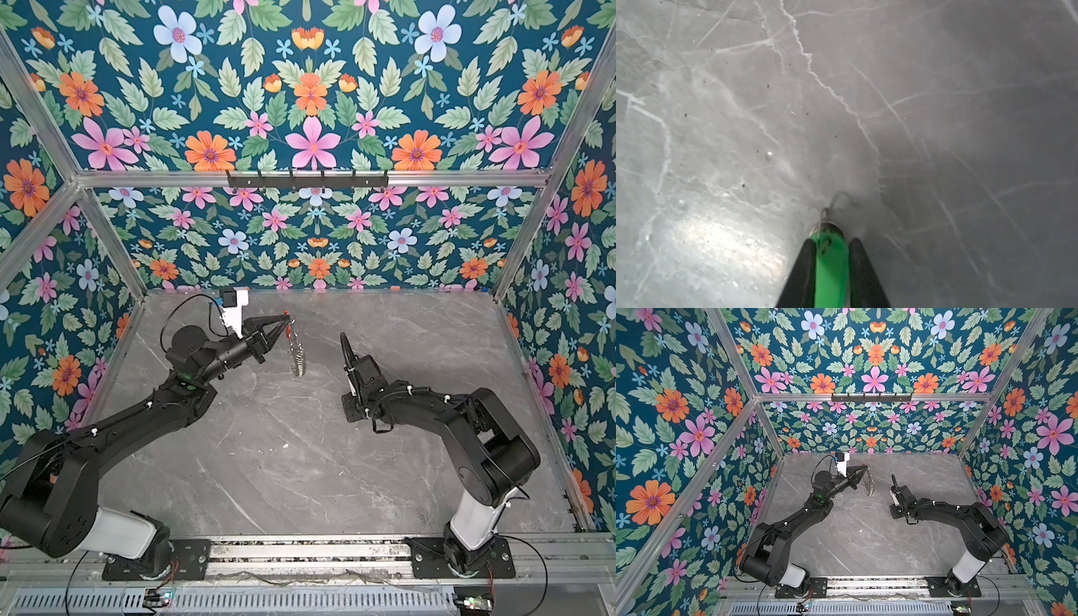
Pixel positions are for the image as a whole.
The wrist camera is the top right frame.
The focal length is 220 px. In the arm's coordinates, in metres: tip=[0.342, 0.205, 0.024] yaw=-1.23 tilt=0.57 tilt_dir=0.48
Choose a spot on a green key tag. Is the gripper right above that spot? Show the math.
Green key tag: at (829, 270)
Where the gripper would land: (828, 249)
Offset right in the image ≈ 0.000 m
Offset up in the image ≈ -0.008 m
Image right, in the arm's axes = (cos(yaw), sin(yaw)) = (cos(-1.23), sin(-1.23)) = (0.334, -0.942)
Image up, in the arm's axes = (-sin(yaw), cos(yaw)) = (0.942, 0.334)
Move = offset right · image right + offset up · image up = 0.000 · (0.334, -0.942) + (-0.008) · (0.942, 0.334) = (-0.008, -0.003) m
Goal = tip + move = (0.342, 0.205) + (-0.008, -0.003) = (0.334, 0.202) m
Length of the move = √((-0.008)² + (-0.003)²) = 0.009 m
Lined up (within 0.02 m)? 0.009 < 0.02, so yes
